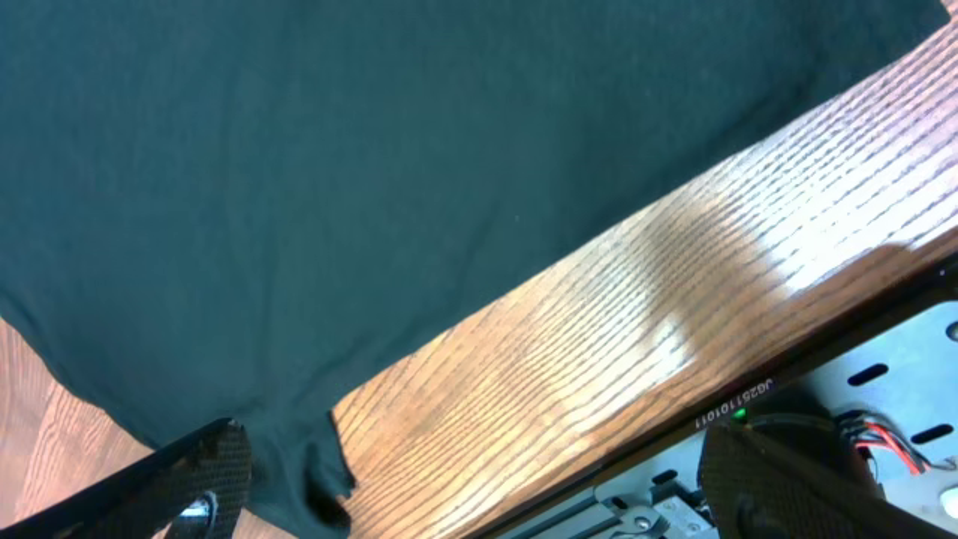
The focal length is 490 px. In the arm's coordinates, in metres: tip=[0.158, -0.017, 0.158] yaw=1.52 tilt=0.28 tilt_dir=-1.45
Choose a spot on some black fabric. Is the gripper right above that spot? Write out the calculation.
Black fabric: at (301, 169)
Going straight down, the gripper lands at: (569, 187)
Gap right in the image ≈ -0.154 m
Gap up in the image ≈ -0.004 m
Image right, in the arm's axes = (cos(yaw), sin(yaw)) = (cos(1.52), sin(1.52)) = (0.051, 0.999)
Image up, in the arm's axes = (-sin(yaw), cos(yaw)) = (-0.999, 0.051)
Move = gap right × image right + gap up × image up = -0.154 × (0.051, 0.999) + (-0.004) × (-0.999, 0.051) = (-0.004, -0.154) m
Goal = tip + move = (0.158, -0.017) + (-0.004, -0.154) = (0.154, -0.171) m
Distance to move = √((-0.004)² + (-0.154)²) = 0.154 m
Lined up (within 0.02 m)? 0.154 ≥ 0.02, so no
